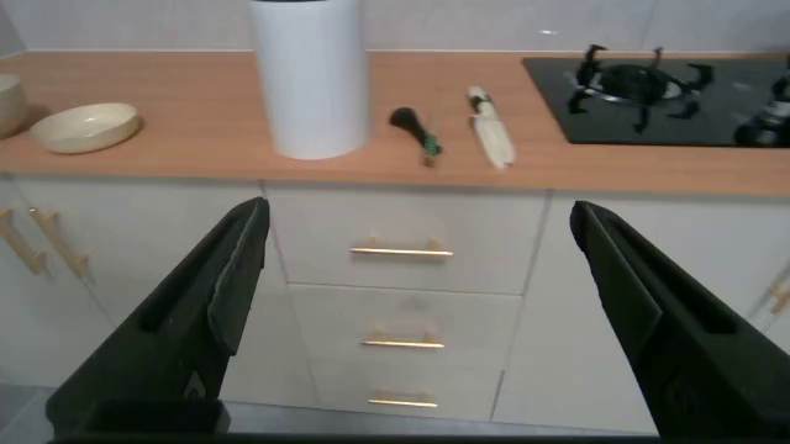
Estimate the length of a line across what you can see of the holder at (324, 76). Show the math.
Actual span ≈ 13.0 cm
Edges: (261, 82), (367, 73)
Apparent span = √((367 − 261)² + (82 − 73)²) = 106 px
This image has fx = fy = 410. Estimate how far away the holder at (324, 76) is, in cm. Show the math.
Distance from the camera = focal length × actual span / apparent span = 410 × 13.0 / 106 = 50.3 cm
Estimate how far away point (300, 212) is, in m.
0.583
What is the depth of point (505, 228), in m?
0.568
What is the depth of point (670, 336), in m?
0.082
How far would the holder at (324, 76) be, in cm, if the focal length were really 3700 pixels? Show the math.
Distance from the camera = focal length × actual span / apparent span = 3700 × 13.0 / 106 = 453.8 cm
